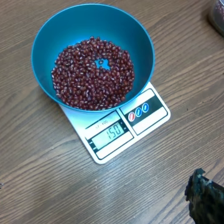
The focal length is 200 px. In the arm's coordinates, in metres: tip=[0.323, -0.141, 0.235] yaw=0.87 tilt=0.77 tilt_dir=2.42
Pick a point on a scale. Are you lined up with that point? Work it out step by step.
Scale: at (147, 115)
Going straight down, the gripper lands at: (90, 180)
Error right in the image ≈ 0.093 m
Error up in the image ≈ 0.104 m
Image right, in the arm's axes = (cos(yaw), sin(yaw)) = (cos(0.87), sin(0.87)) = (0.645, 0.764)
Image up, in the arm's axes = (-sin(yaw), cos(yaw)) = (-0.764, 0.645)
Move = error right × image right + error up × image up = 0.093 × (0.645, 0.764) + 0.104 × (-0.764, 0.645) = (-0.019, 0.138) m
New position = tip + move = (0.323, -0.141) + (-0.019, 0.138) = (0.304, -0.003) m
Length of the move = √((-0.019)² + 0.138²) = 0.139 m
Lined up (within 0.02 m)? 0.139 ≥ 0.02, so no
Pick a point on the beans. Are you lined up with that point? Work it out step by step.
Beans: at (93, 73)
Going straight down, the gripper lands at: (90, 180)
Error right in the image ≈ 0.000 m
Error up in the image ≈ 0.162 m
Image right, in the arm's axes = (cos(yaw), sin(yaw)) = (cos(0.87), sin(0.87)) = (0.645, 0.764)
Image up, in the arm's axes = (-sin(yaw), cos(yaw)) = (-0.764, 0.645)
Move = error right × image right + error up × image up = 0.000 × (0.645, 0.764) + 0.162 × (-0.764, 0.645) = (-0.124, 0.104) m
New position = tip + move = (0.323, -0.141) + (-0.124, 0.104) = (0.199, -0.037) m
Length of the move = √((-0.124)² + 0.104²) = 0.162 m
Lined up (within 0.02 m)? 0.162 ≥ 0.02, so no
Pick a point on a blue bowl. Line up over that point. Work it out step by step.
Blue bowl: at (42, 43)
Going straight down, the gripper lands at: (90, 180)
Error right in the image ≈ -0.074 m
Error up in the image ≈ 0.187 m
Image right, in the arm's axes = (cos(yaw), sin(yaw)) = (cos(0.87), sin(0.87)) = (0.645, 0.764)
Image up, in the arm's axes = (-sin(yaw), cos(yaw)) = (-0.764, 0.645)
Move = error right × image right + error up × image up = -0.074 × (0.645, 0.764) + 0.187 × (-0.764, 0.645) = (-0.191, 0.064) m
New position = tip + move = (0.323, -0.141) + (-0.191, 0.064) = (0.132, -0.077) m
Length of the move = √((-0.191)² + 0.064²) = 0.201 m
Lined up before the move (within 0.02 m)? 0.201 ≥ 0.02, so no
